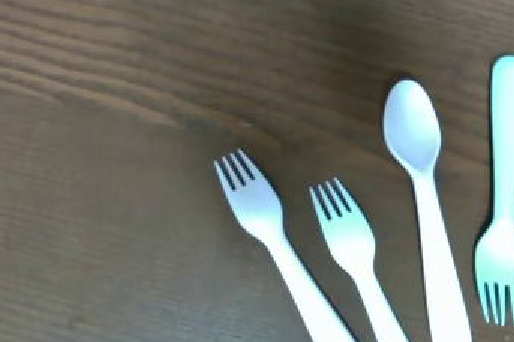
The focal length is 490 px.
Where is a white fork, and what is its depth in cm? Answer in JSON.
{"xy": [496, 248], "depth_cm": 27.9}
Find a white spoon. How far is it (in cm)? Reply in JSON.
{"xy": [414, 135], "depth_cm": 29.1}
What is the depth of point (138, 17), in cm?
30.0
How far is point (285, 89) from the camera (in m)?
0.295
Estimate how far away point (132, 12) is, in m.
0.300
